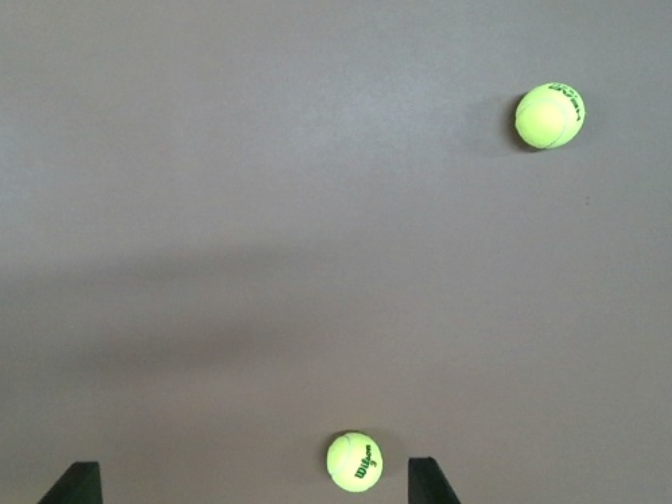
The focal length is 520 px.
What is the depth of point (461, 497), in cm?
68.0
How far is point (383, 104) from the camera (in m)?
0.58
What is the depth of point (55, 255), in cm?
62.9
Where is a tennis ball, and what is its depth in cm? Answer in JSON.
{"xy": [551, 112], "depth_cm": 52.3}
